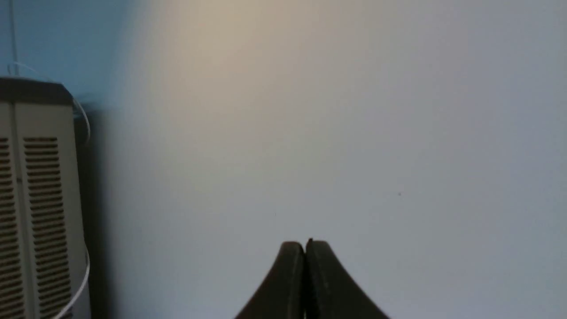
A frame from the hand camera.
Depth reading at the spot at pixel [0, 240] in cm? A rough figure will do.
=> 34
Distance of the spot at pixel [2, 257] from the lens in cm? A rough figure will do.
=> 34
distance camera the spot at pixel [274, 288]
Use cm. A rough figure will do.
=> 8
